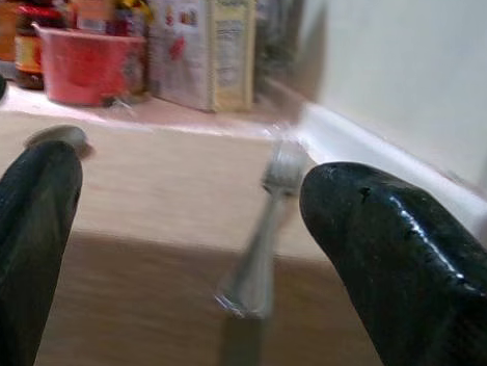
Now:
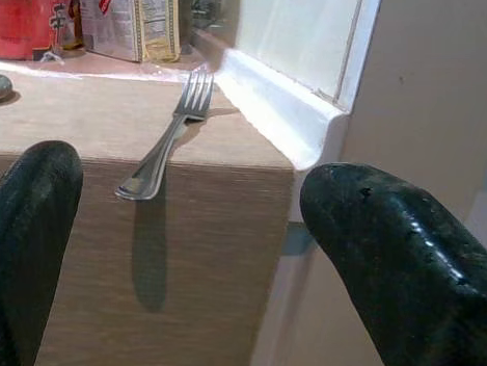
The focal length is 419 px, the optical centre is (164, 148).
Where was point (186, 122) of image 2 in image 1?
[281, 197]
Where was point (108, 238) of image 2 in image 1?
[192, 335]
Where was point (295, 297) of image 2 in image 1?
out of view
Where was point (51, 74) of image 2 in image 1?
[121, 125]
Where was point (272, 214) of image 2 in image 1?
hidden
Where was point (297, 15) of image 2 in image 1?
[411, 78]
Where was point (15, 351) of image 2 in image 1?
on the gripper
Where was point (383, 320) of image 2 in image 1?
on the gripper
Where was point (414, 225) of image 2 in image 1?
on the gripper
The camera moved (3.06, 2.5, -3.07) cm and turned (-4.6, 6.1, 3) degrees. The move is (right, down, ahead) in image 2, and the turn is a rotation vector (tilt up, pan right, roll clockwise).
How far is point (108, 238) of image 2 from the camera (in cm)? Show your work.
In image 1: (192, 335)
Lens distortion: small
Corrected for the turn = (192, 335) rotated by (4.6, -6.1, -3) degrees = (156, 295)
Shift in y = 295 - 238 = 57 px
Pixels from centre = 295 - 148 = 147 px
Depth = (focal length · move down - pixels from centre · move ahead) / shift = (419 · 2.5 - 147 · (-3.07)) / 57 = (1047.5 - (-451.29)) / 57 = 1498.79 / 57 = 26.3 cm
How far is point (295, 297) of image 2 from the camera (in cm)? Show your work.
In image 1: out of view, so can't triangulate
Depth ≈ 29.3 cm
